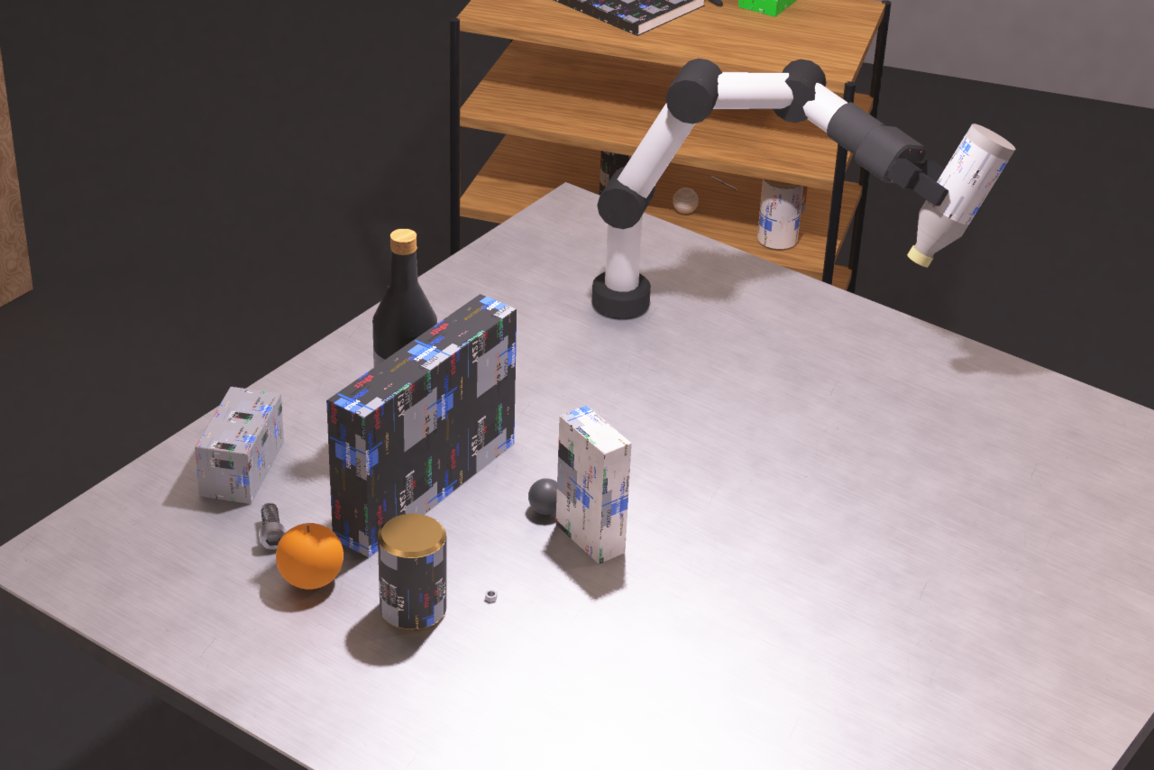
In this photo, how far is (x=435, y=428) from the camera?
2422 millimetres

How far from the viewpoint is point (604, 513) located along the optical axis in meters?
2.368

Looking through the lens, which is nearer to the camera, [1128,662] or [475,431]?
[1128,662]

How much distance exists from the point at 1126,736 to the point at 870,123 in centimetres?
85.7

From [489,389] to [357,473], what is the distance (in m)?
0.225

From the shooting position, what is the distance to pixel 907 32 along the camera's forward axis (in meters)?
5.128

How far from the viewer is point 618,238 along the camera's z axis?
2.777 m

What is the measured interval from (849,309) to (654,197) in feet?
2.512

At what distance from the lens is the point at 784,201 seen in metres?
3.377

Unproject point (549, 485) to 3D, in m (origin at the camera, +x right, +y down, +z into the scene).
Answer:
(-0.032, 0.117, 2.457)

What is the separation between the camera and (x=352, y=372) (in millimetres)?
2707

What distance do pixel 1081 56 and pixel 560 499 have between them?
3.013m

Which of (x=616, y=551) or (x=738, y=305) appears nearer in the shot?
(x=616, y=551)

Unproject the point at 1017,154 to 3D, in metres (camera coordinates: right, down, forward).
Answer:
(1.012, -0.529, 4.837)

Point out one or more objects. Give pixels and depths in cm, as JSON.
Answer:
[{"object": "box", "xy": [240, 444], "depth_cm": 245.0}]

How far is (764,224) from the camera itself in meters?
3.415

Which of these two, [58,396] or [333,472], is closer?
[333,472]

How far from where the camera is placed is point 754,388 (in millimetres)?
2708
